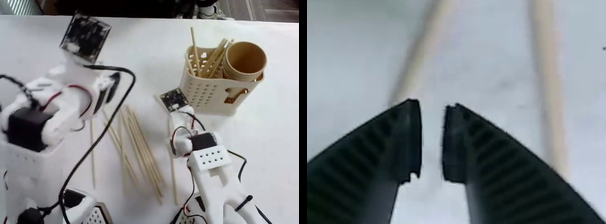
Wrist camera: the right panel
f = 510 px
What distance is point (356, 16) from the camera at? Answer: 6.3in
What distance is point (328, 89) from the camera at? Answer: 6.5in
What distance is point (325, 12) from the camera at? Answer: 6.3in
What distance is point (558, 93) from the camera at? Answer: 6.7in
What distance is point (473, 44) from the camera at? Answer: 6.5in
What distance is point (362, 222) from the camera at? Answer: 3.8in
